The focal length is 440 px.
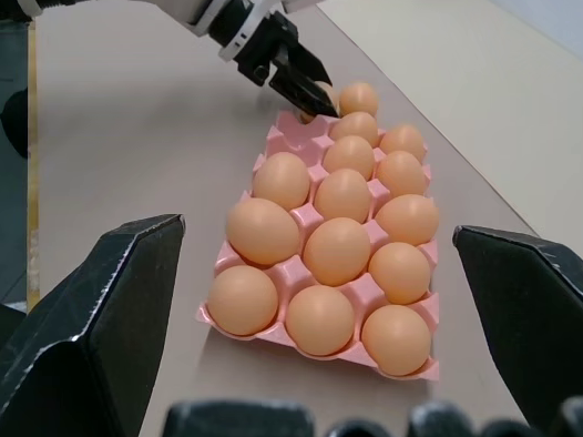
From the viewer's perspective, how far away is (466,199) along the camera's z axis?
384mm

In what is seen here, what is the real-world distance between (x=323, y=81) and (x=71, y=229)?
25.6 cm

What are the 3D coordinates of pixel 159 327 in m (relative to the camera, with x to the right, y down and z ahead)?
(-0.025, 0.021, 0.084)

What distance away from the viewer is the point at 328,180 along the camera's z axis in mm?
311

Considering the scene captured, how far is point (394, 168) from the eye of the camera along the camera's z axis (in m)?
0.336

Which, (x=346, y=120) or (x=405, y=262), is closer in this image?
(x=405, y=262)

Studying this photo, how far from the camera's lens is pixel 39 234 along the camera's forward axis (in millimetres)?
295

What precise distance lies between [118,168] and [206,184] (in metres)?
0.073

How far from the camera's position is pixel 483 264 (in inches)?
3.62

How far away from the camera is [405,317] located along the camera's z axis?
24.3cm

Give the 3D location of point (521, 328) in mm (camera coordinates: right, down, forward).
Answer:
(41, 20, 78)

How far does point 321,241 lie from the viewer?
27.3cm

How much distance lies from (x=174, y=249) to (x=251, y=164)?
0.933ft

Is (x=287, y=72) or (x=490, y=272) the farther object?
(x=287, y=72)

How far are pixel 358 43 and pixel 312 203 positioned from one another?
0.368 m

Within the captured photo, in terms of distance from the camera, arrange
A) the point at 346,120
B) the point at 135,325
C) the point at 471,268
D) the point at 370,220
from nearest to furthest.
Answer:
the point at 135,325
the point at 471,268
the point at 370,220
the point at 346,120

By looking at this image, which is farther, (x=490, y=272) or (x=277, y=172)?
(x=277, y=172)

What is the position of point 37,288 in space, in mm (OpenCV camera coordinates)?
(-156, 43, 266)

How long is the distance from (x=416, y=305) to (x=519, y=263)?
19.4 cm

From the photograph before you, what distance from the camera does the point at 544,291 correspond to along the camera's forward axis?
0.072 metres

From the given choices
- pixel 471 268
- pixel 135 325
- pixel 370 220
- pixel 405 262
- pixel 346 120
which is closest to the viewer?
pixel 135 325

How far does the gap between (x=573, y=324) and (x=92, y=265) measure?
2.94 inches

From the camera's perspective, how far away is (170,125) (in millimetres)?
397
